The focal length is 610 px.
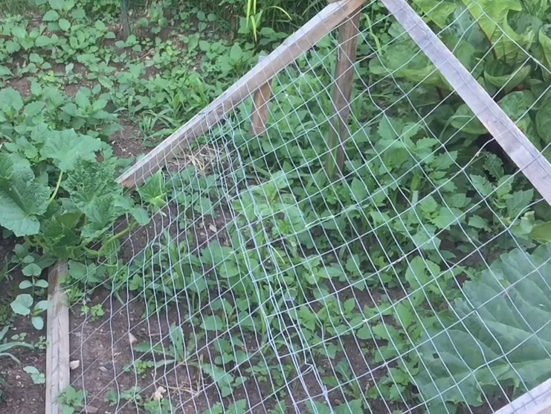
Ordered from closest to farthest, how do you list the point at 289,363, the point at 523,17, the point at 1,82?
the point at 289,363, the point at 523,17, the point at 1,82

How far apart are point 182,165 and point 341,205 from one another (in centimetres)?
81

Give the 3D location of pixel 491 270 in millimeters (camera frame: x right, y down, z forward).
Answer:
(680, 201, 1921)

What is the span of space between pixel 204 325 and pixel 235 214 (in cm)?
58

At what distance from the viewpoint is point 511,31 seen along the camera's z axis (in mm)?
2562

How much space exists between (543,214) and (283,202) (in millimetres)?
1115

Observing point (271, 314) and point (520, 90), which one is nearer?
point (271, 314)

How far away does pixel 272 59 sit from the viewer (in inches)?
100.0

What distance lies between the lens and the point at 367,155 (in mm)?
2862

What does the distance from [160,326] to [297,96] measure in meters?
1.36

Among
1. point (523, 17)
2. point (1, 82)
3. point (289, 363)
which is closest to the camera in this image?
point (289, 363)

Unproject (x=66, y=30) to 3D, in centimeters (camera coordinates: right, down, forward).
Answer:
(-121, -102, 353)

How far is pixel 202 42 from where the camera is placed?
357 centimetres

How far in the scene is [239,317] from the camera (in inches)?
91.5

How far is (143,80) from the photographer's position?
11.0 ft

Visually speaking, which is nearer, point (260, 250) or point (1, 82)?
point (260, 250)

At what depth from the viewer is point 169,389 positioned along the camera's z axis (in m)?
2.17

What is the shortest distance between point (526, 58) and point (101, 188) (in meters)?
1.86

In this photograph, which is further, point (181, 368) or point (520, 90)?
point (520, 90)

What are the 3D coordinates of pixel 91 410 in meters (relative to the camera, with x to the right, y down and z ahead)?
(-0.63, 0.70, 2.08)

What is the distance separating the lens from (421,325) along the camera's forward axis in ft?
7.02

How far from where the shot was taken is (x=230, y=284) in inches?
94.3

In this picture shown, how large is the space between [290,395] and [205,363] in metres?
0.35
